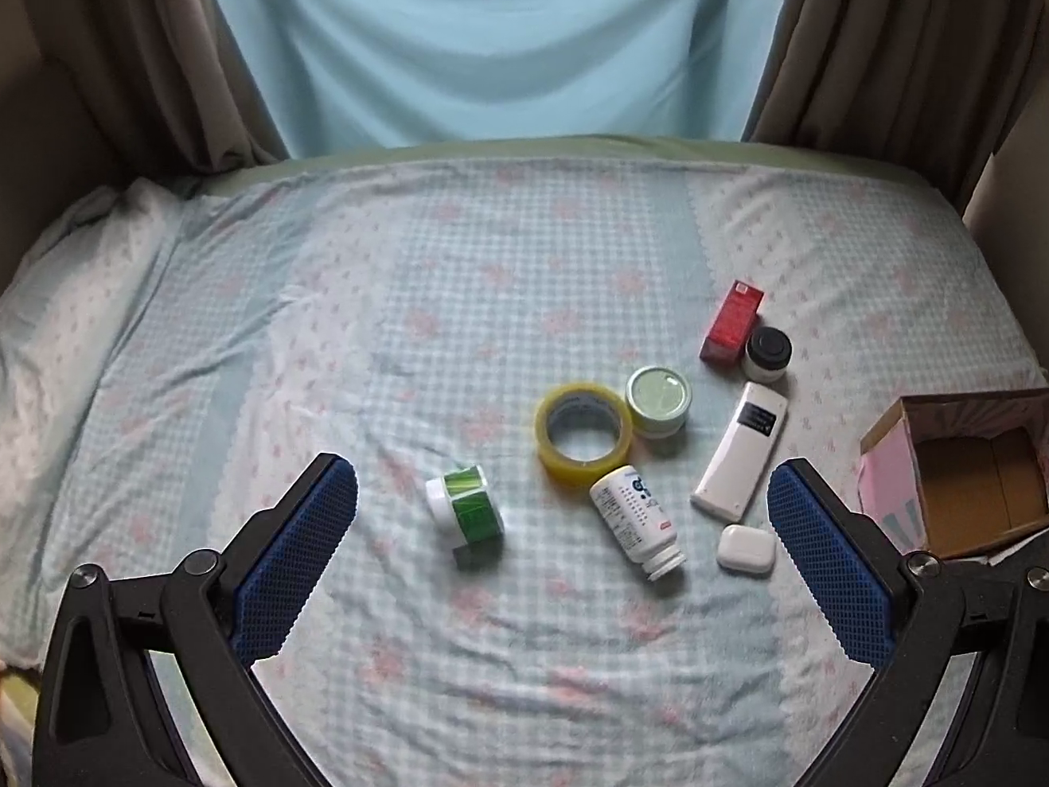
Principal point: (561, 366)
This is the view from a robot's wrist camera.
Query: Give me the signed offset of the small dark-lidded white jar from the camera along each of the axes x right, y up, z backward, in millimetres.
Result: 229, -34, -512
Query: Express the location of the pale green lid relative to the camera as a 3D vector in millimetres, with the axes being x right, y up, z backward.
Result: 97, -80, -486
